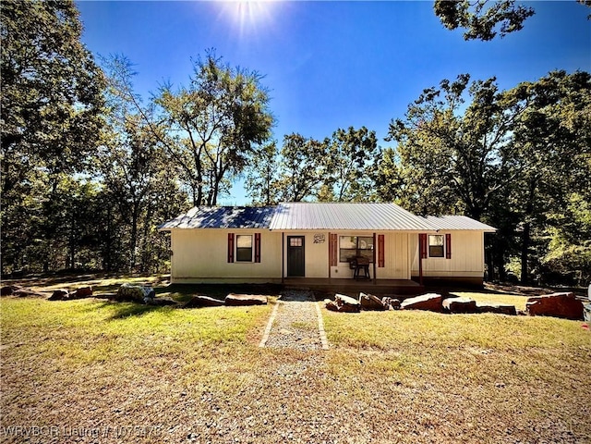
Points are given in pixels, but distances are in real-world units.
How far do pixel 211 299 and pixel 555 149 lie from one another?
1932 centimetres

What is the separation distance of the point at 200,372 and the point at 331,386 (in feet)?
6.06

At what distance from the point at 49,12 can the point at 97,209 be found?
1244 centimetres

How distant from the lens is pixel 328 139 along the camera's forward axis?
2283 centimetres

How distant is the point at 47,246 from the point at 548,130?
3047cm

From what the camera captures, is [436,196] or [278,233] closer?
[278,233]

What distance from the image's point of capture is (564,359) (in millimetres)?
4230

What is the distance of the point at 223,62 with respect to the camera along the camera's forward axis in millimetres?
15055

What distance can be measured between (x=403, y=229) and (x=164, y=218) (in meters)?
18.9

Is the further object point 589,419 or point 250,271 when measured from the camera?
point 250,271

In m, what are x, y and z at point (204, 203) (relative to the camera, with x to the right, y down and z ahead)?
(-7.31, -1.45, 20.45)

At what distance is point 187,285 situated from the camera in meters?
10.5

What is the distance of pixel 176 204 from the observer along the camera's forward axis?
21.4m

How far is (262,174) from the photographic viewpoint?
22547 mm

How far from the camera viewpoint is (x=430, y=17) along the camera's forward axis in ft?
22.9

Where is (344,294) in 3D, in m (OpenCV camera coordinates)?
(1.74, 2.56, 8.98)

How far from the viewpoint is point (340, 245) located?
1070 centimetres

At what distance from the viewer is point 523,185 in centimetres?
1648

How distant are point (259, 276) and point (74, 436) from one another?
8.17 meters

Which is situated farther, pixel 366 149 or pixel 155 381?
pixel 366 149

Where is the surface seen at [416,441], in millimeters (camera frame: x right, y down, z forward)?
(1191, 2151, 2494)

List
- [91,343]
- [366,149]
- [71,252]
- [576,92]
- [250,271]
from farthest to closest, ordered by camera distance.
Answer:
1. [366,149]
2. [71,252]
3. [576,92]
4. [250,271]
5. [91,343]

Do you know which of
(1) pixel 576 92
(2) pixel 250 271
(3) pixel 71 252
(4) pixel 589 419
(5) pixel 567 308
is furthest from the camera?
(3) pixel 71 252
